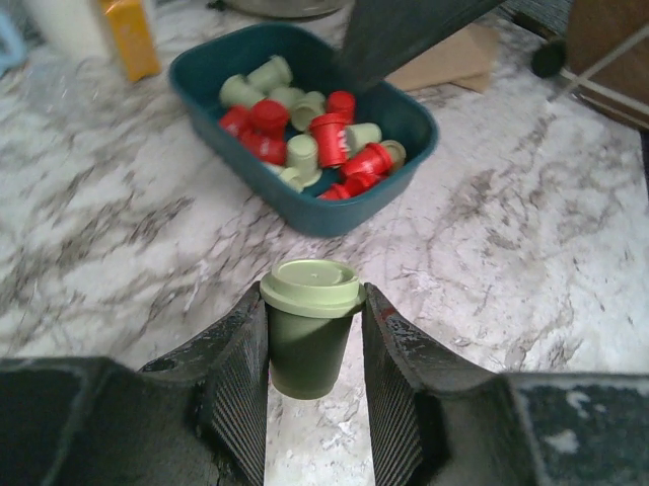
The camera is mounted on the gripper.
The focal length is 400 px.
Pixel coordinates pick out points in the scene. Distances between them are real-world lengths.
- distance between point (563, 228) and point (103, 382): 42.9 cm.
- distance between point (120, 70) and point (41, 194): 18.0 cm.
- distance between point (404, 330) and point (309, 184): 28.8 cm.
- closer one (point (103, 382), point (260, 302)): Point (103, 382).
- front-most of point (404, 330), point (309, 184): Point (404, 330).
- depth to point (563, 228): 38.2 cm.
